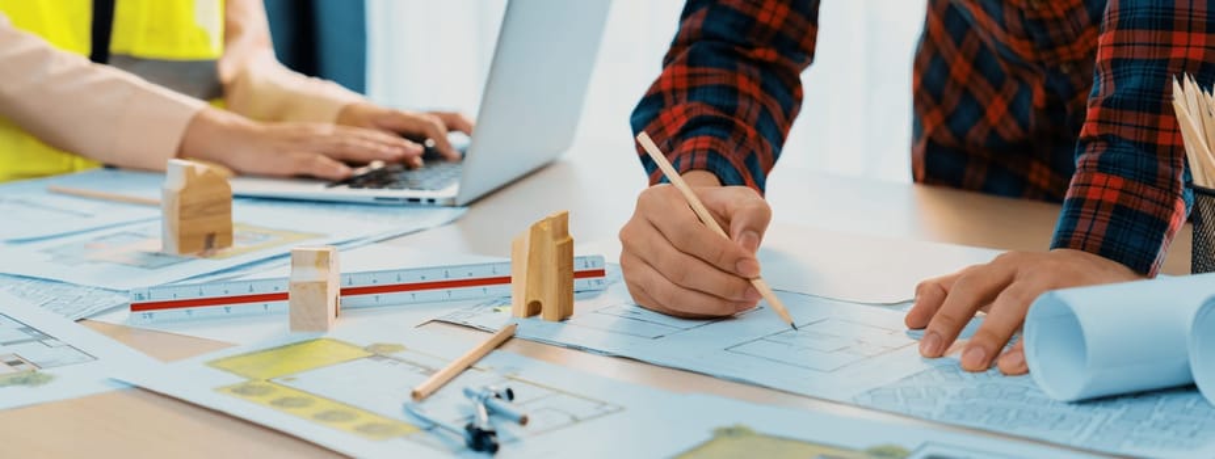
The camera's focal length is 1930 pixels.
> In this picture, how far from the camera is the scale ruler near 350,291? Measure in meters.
1.217 m.
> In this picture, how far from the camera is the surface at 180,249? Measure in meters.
1.359 m.
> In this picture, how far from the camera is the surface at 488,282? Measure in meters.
1.246 m.
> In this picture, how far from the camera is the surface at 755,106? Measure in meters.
1.491 m.
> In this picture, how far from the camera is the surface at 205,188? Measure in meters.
1.372 m.
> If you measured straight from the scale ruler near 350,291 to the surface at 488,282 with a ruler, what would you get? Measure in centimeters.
9.0 cm.
